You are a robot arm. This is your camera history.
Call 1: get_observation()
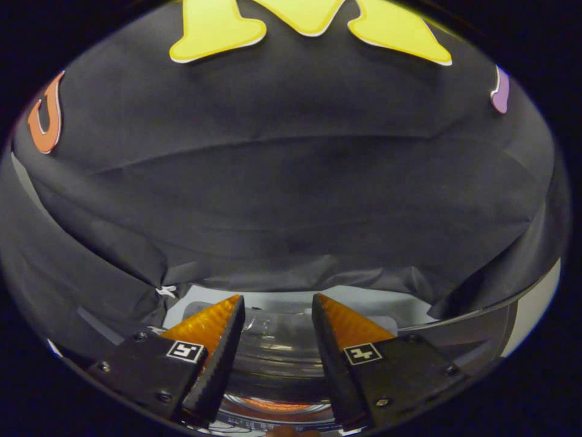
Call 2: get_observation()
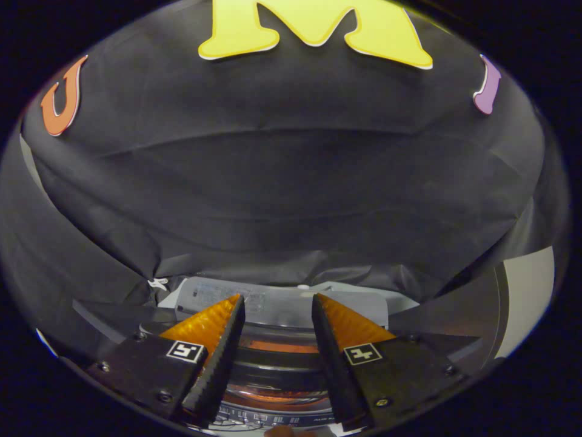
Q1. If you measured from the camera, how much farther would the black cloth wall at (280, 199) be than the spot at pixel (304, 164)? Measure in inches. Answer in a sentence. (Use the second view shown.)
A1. That's about 4.4 in.

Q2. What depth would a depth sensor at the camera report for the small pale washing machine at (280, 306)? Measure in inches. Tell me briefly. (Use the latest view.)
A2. 10.6 in or so.

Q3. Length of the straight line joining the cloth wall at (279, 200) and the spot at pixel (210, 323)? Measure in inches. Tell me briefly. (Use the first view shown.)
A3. About 13.9 in apart.

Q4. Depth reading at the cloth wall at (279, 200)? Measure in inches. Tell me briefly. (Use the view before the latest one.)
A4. Somewhere near 16.8 in.

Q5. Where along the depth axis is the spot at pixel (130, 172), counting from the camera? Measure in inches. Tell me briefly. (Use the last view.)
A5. Close to 14.6 in.

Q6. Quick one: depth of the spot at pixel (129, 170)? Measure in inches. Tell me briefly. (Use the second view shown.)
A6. Close to 14.5 in.

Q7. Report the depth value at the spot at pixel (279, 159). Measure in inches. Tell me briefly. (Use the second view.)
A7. 15.2 in from the camera.

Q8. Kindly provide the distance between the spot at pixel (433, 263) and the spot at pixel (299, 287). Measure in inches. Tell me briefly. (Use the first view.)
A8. About 28.3 in apart.

